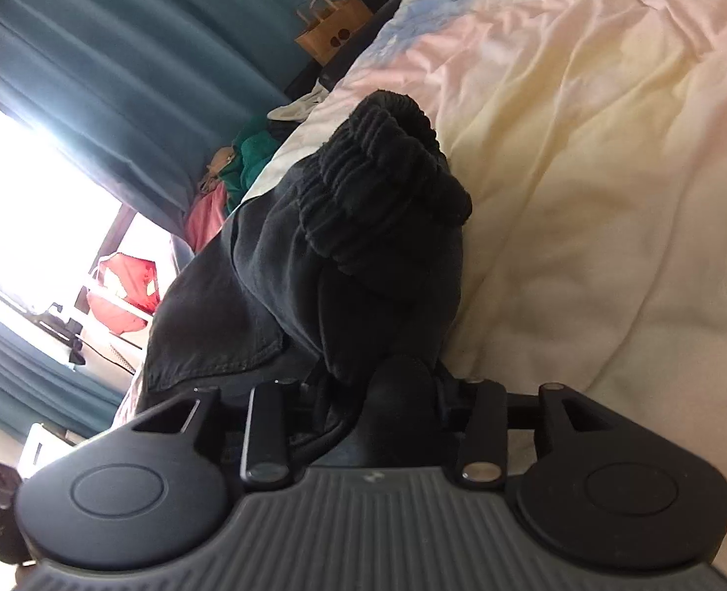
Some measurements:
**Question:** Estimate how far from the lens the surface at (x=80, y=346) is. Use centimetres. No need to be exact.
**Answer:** 153 centimetres or so.

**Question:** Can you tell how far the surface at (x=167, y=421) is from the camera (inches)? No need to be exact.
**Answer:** About 3 inches from the camera.

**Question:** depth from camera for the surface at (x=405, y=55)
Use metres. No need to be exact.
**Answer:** Somewhere near 0.44 metres.

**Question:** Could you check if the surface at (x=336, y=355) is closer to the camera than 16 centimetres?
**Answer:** Yes

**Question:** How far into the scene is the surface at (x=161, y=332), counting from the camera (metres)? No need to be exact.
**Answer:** Maybe 0.25 metres.

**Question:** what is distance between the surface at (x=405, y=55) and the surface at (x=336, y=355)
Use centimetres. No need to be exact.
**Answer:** Straight line: 48 centimetres.

